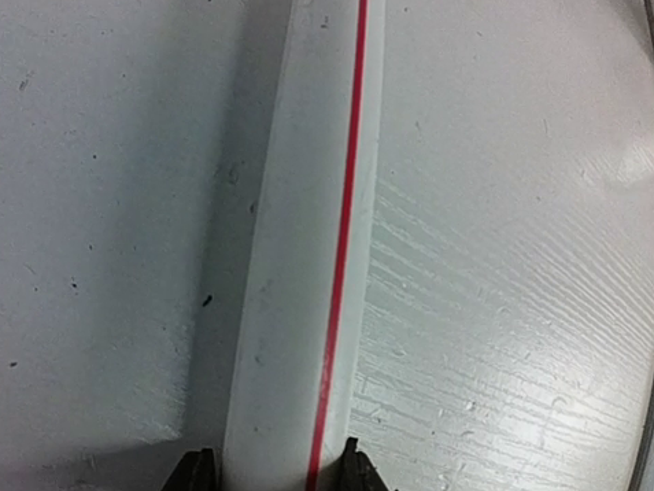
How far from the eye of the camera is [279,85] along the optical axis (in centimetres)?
11.3

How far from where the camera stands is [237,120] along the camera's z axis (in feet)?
0.359

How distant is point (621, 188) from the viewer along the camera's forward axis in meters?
0.218

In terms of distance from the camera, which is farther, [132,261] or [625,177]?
[625,177]

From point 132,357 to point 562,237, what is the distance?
16.5 centimetres

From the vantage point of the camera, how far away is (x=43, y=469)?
0.076 meters

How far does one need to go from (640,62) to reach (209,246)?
349mm

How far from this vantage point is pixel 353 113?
4.32 inches

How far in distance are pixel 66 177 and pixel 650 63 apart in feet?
1.322

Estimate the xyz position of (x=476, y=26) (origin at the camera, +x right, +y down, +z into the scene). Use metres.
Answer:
(0.062, -0.087, 0.168)

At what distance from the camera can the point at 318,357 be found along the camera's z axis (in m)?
0.095

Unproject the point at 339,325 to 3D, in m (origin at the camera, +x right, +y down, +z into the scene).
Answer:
(0.003, 0.018, 0.102)

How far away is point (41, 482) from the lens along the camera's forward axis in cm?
7.5

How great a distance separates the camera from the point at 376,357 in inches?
4.74

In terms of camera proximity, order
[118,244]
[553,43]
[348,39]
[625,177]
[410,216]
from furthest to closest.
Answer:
1. [625,177]
2. [553,43]
3. [410,216]
4. [348,39]
5. [118,244]

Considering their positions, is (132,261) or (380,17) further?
(380,17)

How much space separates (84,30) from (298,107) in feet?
0.182

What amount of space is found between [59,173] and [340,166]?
0.062m

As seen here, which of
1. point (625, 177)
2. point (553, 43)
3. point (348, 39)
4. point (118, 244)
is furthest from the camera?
point (625, 177)

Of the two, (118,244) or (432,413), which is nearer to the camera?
(118,244)

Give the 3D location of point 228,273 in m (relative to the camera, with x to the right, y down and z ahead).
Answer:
(-0.022, 0.006, 0.103)

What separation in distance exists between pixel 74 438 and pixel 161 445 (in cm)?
1.9

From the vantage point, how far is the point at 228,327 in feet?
0.334
